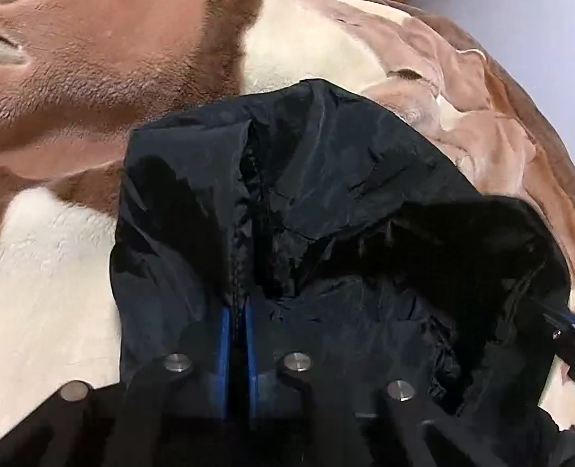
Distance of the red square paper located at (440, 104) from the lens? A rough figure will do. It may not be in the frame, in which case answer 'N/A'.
N/A
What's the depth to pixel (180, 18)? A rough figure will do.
9 in.
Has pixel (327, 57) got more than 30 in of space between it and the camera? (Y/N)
N.
